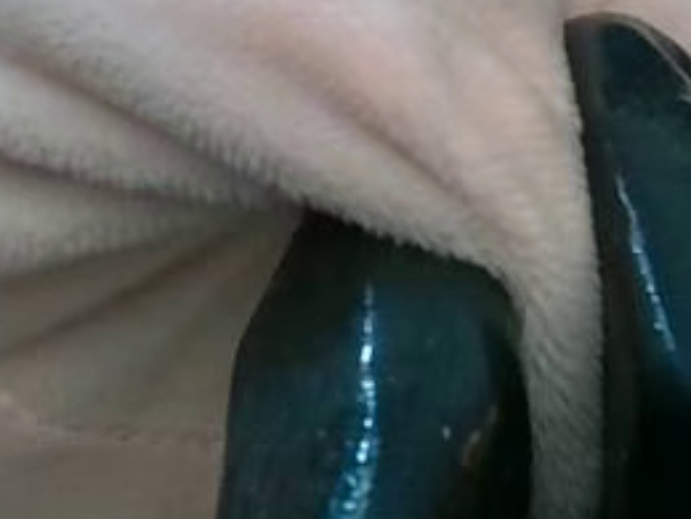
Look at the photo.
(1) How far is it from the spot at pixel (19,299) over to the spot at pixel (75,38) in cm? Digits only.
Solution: 2.3
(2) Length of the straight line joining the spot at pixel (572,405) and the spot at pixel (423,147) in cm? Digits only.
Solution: 1.7
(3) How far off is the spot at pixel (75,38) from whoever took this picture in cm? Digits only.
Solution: 6.8
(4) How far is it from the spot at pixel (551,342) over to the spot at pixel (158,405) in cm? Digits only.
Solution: 4.0
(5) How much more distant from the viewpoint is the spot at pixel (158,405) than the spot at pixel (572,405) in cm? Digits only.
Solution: 2.7
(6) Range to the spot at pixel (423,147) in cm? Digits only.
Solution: 6.1
